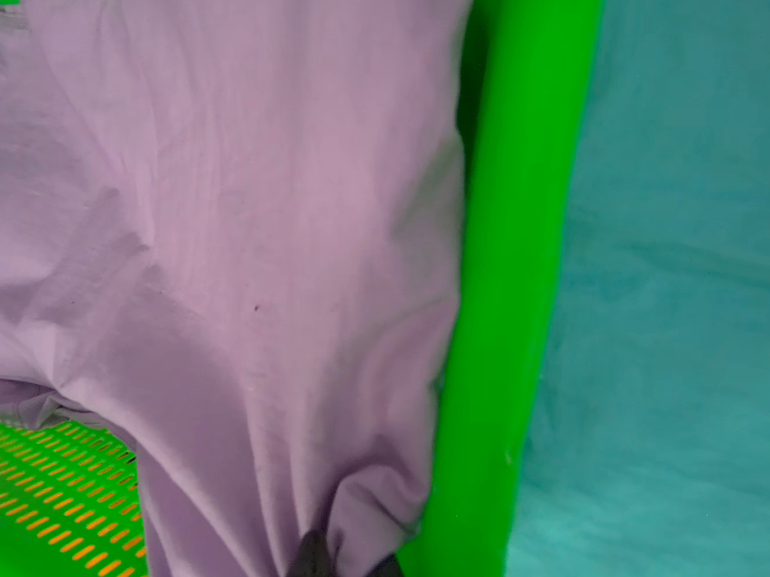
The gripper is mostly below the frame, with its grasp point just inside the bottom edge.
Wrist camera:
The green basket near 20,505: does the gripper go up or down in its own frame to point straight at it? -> Down.
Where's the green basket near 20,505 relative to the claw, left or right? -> Left.
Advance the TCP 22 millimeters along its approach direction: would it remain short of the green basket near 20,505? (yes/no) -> Yes.
